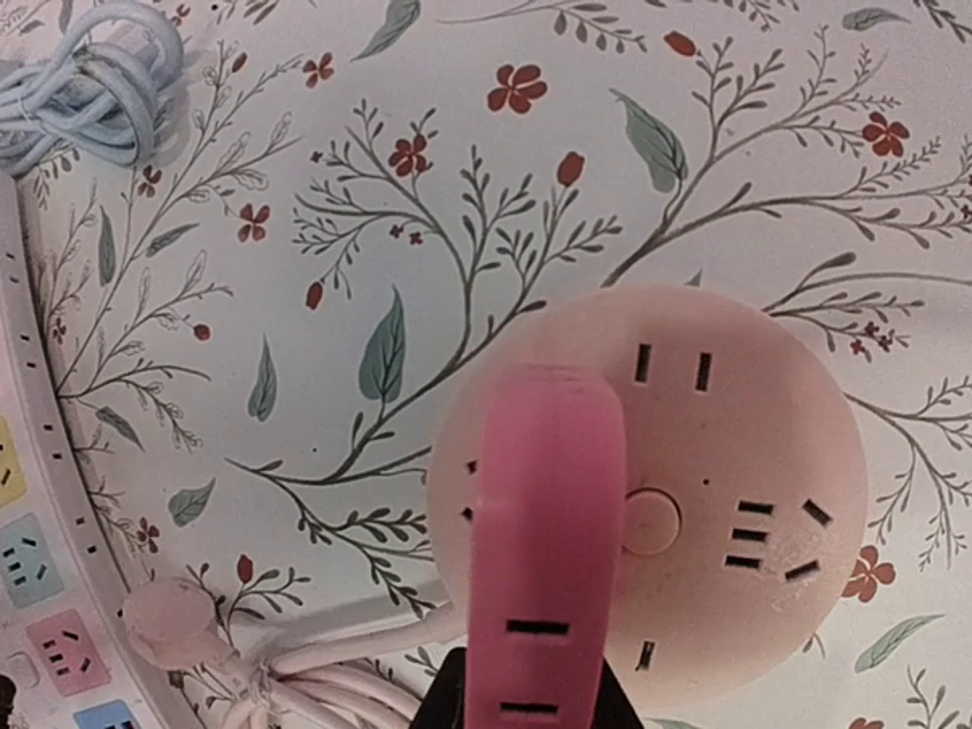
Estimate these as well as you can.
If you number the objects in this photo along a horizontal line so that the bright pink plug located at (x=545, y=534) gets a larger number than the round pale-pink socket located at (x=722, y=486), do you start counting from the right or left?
Right.
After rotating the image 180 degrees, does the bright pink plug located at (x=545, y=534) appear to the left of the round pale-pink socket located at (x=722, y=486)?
No.
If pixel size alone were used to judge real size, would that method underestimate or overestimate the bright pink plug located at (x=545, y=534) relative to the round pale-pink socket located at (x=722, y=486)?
Overestimate.
